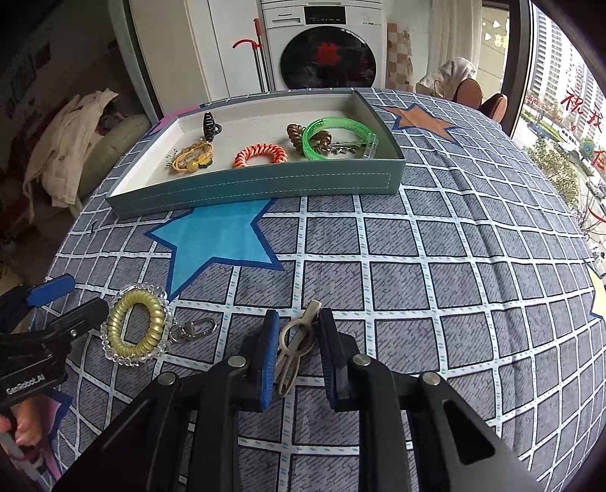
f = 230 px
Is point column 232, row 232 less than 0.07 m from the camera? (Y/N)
N
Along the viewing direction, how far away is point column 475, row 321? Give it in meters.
0.113 m
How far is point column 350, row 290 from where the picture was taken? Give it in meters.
0.138 m
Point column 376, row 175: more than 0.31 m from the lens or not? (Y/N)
N
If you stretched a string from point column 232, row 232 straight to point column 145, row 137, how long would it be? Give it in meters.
0.399 m
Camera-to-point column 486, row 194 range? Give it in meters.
0.176 m
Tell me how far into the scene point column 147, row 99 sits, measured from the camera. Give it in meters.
0.746 m
